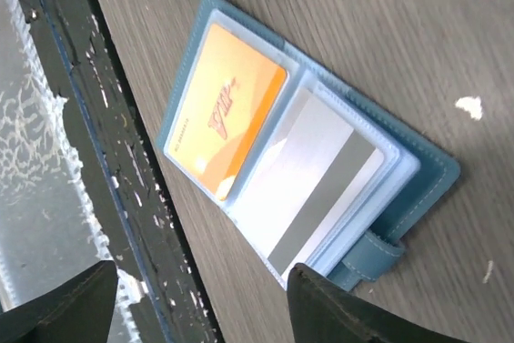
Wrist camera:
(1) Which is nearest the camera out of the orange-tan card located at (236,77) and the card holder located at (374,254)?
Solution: card holder
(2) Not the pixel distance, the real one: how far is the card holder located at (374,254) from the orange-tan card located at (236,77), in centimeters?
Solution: 11.2
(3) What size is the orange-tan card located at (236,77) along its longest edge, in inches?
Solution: 3.3
